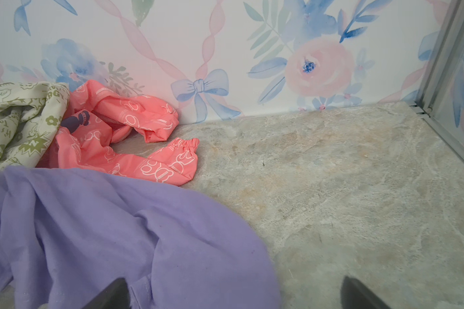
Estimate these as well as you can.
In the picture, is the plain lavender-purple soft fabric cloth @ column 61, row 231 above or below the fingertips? above
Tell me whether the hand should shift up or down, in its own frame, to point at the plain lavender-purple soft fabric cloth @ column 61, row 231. down
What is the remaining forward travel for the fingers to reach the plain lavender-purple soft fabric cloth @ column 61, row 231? about 14.5 cm
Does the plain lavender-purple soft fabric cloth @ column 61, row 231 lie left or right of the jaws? left
